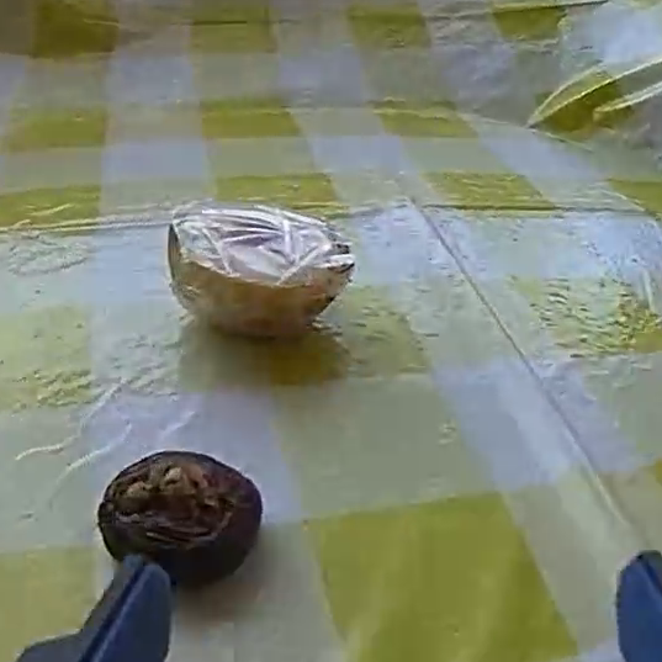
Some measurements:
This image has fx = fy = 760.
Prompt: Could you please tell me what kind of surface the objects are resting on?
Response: They are resting on a yellow-green and white checked tablecloth that looks like it has a clear plastic cover.

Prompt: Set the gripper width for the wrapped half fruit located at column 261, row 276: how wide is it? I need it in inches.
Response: Looks like 2.4 in.

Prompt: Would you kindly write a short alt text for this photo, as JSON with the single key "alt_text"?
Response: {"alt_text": "Two roundish items on a checked table covering, seen from between the tips of a gripper"}

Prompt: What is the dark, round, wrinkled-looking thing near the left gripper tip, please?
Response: A dark purple-brown fruit, possibly a mangosteen

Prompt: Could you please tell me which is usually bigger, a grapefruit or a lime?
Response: A grapefruit

